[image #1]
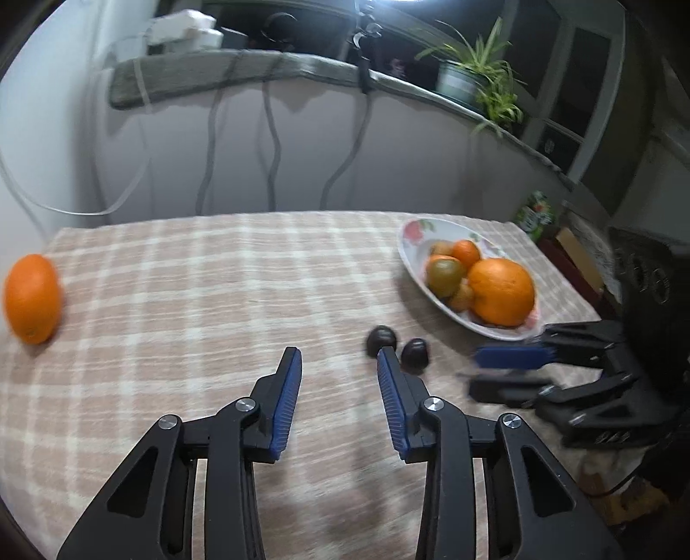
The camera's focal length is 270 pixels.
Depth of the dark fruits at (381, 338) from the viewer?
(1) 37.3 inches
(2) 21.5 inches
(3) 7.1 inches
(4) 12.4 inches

(3) 7.1 inches

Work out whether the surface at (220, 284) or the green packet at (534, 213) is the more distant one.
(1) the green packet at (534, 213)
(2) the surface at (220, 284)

(1) the green packet at (534, 213)

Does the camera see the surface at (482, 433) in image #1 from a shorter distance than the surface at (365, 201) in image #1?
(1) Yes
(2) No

(1) Yes

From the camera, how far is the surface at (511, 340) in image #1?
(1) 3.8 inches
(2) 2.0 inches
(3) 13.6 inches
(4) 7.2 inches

(4) 7.2 inches

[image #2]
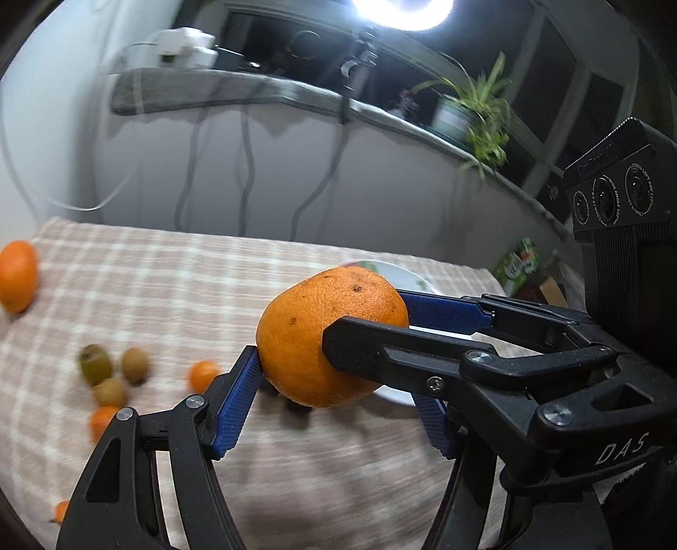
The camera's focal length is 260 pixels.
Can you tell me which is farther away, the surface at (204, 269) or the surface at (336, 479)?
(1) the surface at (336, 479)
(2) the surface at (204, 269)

(2) the surface at (204, 269)

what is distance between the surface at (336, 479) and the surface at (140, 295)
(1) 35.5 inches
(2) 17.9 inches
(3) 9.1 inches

(3) 9.1 inches

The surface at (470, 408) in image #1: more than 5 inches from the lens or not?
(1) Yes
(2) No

(1) Yes

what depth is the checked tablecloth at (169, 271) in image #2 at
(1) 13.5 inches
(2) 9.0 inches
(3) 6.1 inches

(2) 9.0 inches

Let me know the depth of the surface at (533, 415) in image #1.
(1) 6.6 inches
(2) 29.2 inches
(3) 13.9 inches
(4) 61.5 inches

(1) 6.6 inches

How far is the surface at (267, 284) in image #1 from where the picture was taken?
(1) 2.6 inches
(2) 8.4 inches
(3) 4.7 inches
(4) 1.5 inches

(2) 8.4 inches

